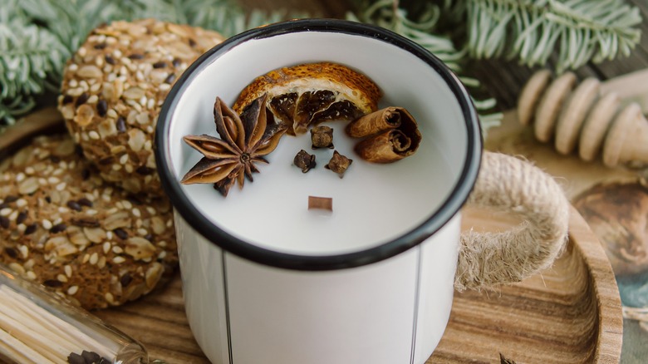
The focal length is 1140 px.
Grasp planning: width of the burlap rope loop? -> Approximately 1.3 inches
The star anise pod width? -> Approximately 1.2 inches
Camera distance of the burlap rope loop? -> Approximately 11.8 inches
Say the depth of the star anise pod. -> Approximately 12.2 inches
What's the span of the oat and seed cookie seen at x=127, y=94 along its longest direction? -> Approximately 2.0 inches
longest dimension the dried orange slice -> Approximately 1.5 inches
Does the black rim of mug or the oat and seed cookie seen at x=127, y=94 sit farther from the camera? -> The oat and seed cookie
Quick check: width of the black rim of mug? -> Approximately 3.1 inches
